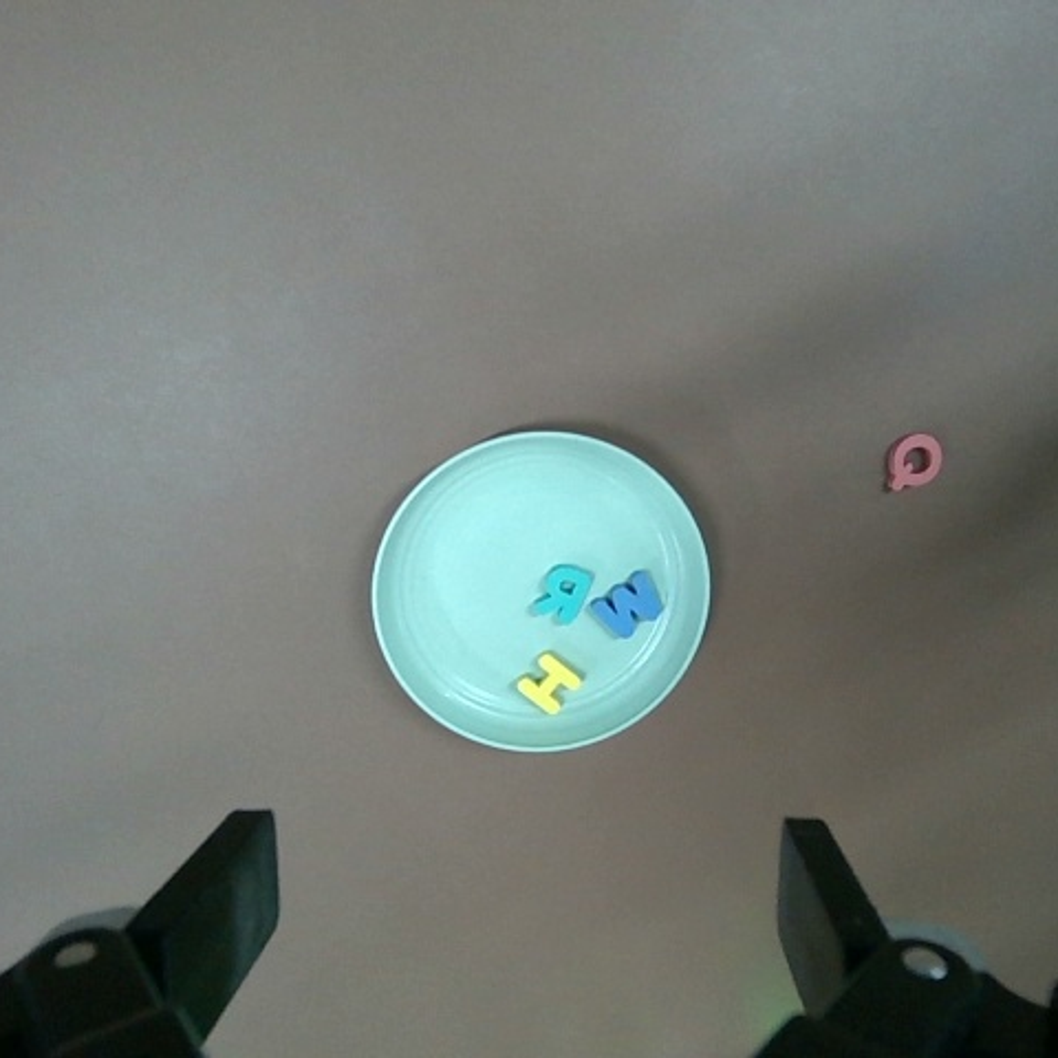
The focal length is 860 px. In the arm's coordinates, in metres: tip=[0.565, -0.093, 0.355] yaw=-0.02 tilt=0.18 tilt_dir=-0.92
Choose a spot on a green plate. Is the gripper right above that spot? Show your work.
Green plate: pixel (521, 505)
Going straight down, the gripper lands at: (498, 509)
Gap right in the picture ~ 0.014 m
Gap up in the picture ~ 0.001 m
Picture right, in the arm's axes = (cos(yaw), sin(yaw)) = (cos(-0.02), sin(-0.02)) = (1.000, -0.020)
Picture up, in the arm's axes = (-sin(yaw), cos(yaw)) = (0.020, 1.000)
Move = gap right * picture right + gap up * picture up = 0.014 * (1.000, -0.020) + 0.001 * (0.020, 1.000) = (0.014, 0.001) m
Goal = tip + move = (0.565, -0.093) + (0.014, 0.001) = (0.579, -0.092) m
Length of the move = sqrt(0.014**2 + 0.001**2) = 0.014 m
Lined up (within 0.02 m)? 0.014 < 0.02, so yes
